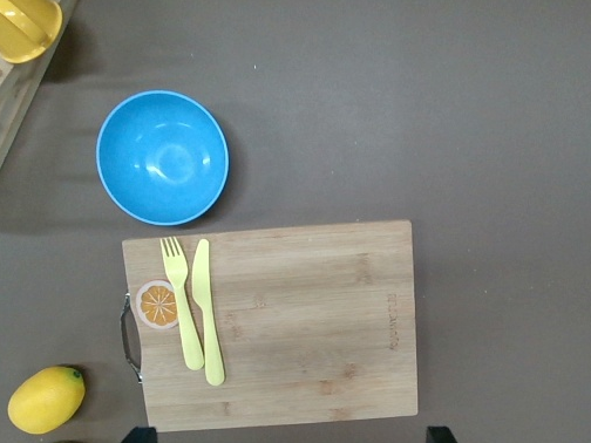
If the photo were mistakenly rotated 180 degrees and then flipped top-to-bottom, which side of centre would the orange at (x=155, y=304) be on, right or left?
Right.
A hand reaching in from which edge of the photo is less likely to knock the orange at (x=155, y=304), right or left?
Right.
